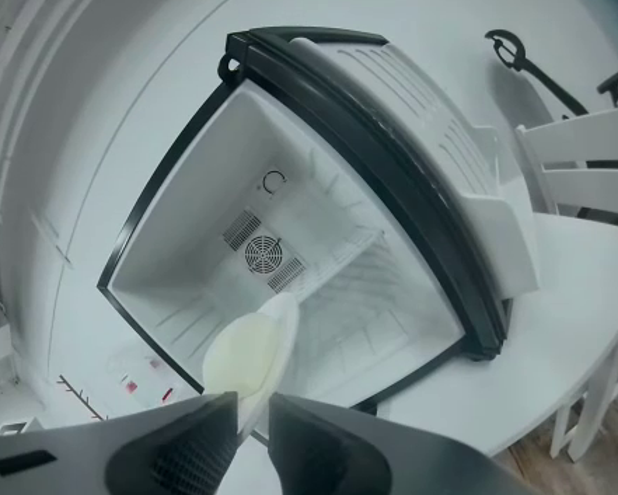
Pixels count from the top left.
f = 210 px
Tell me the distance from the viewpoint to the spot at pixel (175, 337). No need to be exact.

12 in.

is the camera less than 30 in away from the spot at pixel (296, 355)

Yes.

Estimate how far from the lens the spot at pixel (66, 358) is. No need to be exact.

40 in.

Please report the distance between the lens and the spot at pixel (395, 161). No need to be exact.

7 in.

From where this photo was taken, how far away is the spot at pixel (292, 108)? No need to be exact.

8 in.

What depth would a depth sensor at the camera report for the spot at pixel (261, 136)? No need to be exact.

13 in.

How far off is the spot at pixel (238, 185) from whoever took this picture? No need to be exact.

16 in.

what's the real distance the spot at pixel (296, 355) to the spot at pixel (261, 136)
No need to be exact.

18 in.

